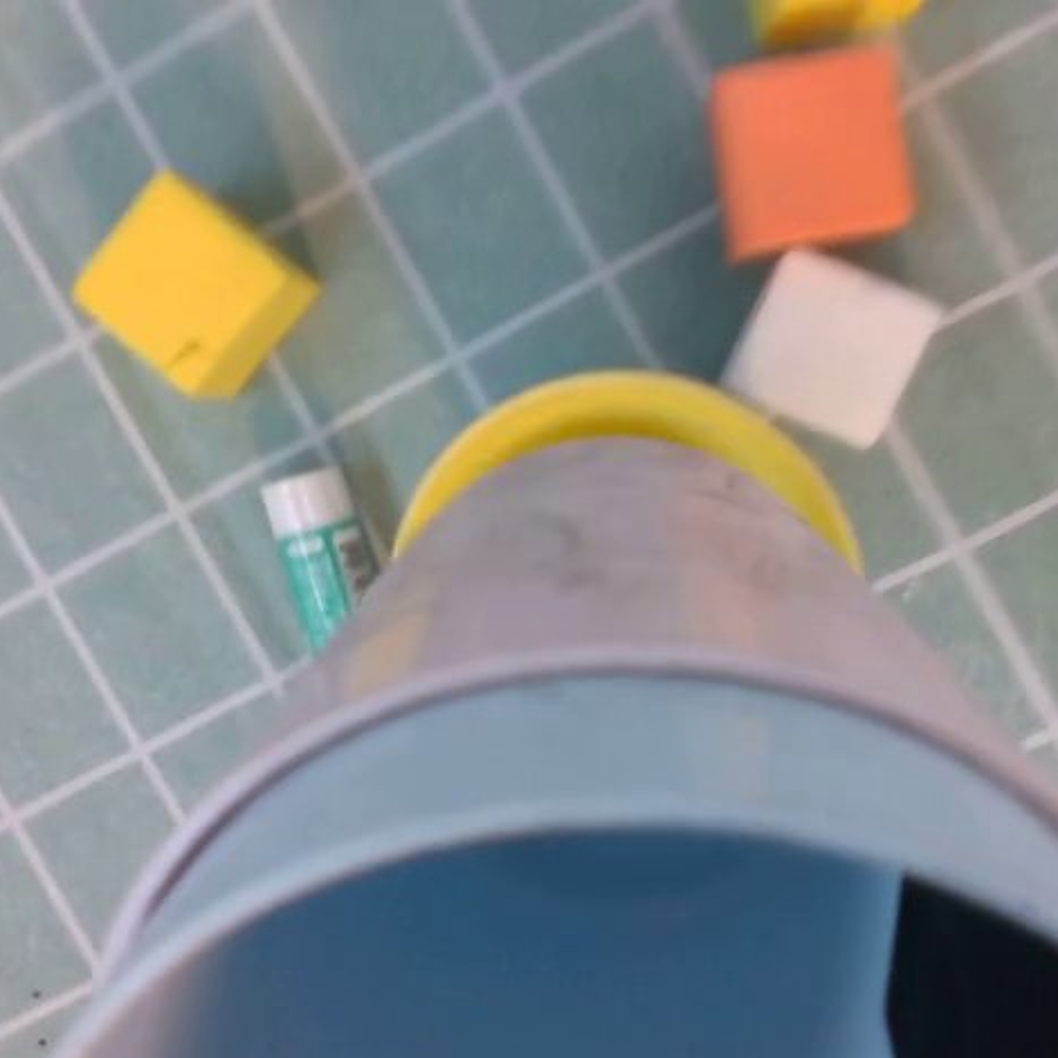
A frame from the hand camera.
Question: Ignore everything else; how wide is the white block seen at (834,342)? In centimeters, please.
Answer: 3.4cm.

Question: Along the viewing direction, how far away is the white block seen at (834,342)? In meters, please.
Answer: 0.283m.

